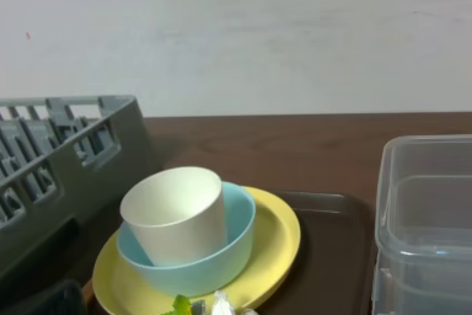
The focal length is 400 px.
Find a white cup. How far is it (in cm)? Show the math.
Pixel: (172, 209)
Edges: (165, 170), (184, 263)
Apparent size = √((184 - 165)² + (263 - 170)²) = 95 px
Real size ≈ 7.7 cm
Distance = focal length · real size / apparent size = 400 · 7.7 / 95 = 32.4 cm
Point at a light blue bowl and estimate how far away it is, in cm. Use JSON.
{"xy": [194, 278], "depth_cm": 30.4}
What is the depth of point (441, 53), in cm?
52.4
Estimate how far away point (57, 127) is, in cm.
56.3
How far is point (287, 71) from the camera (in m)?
0.599
